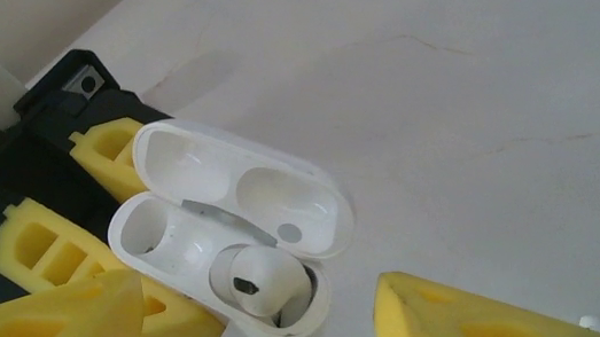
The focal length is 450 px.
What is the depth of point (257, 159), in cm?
10.3
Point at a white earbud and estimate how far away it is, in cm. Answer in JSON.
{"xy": [260, 279], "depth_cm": 9.7}
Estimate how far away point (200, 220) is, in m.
0.114
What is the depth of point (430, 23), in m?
0.473
